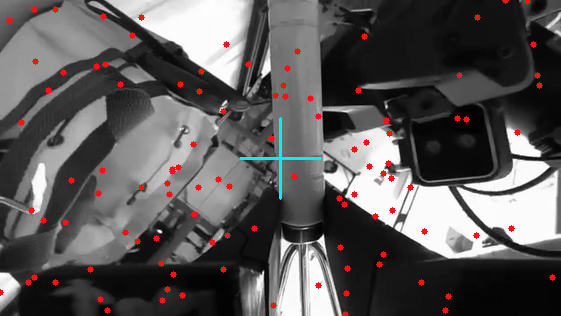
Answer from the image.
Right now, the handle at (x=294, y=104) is four centimetres from the gripper tips.
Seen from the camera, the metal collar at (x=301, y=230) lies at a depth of ten centimetres.
